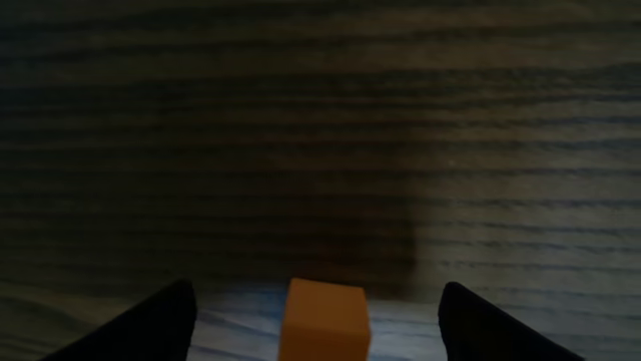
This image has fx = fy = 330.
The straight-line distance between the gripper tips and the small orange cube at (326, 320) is 0.3 inches.
